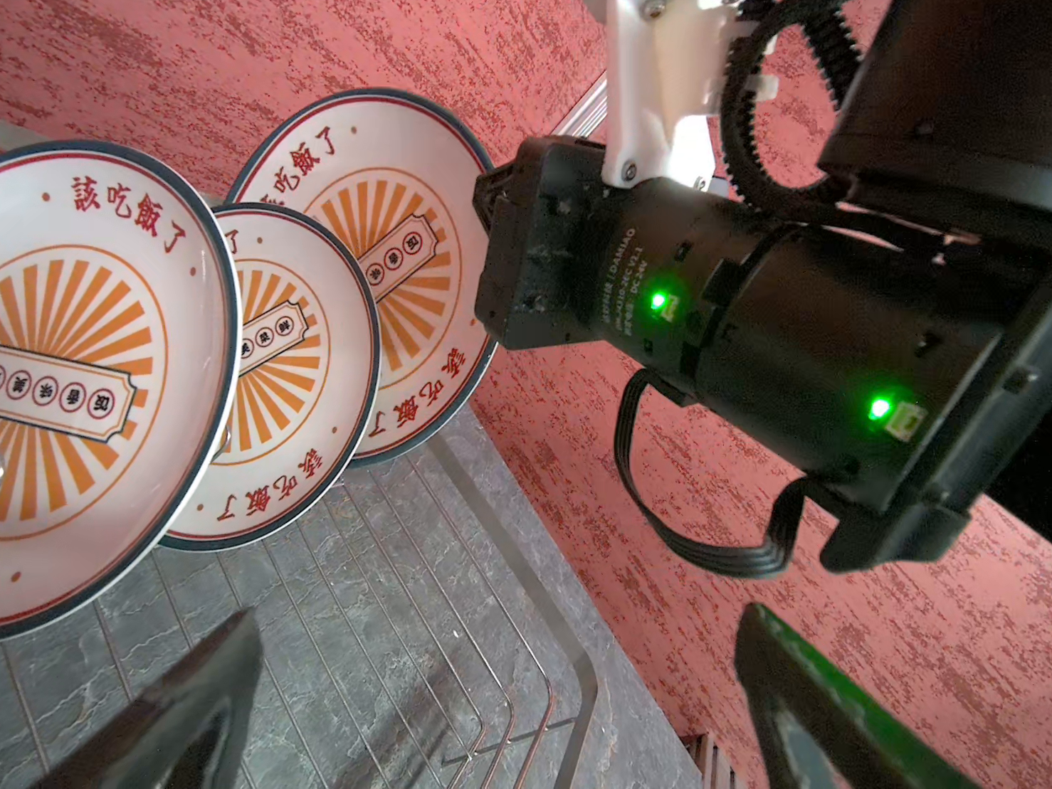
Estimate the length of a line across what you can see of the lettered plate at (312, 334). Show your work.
True size ≈ 16.5 cm
Edge pixels: (257, 539), (309, 219)
Size in the image = √((309 − 257)² + (539 − 219)²) = 324 px
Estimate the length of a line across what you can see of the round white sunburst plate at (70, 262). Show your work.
True size ≈ 17.9 cm
Edge pixels: (29, 147), (29, 629)
Size in the image = 629 − 147 = 482 px
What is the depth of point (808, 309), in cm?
10.9
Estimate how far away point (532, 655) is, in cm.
45.3
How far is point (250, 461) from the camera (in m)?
0.263
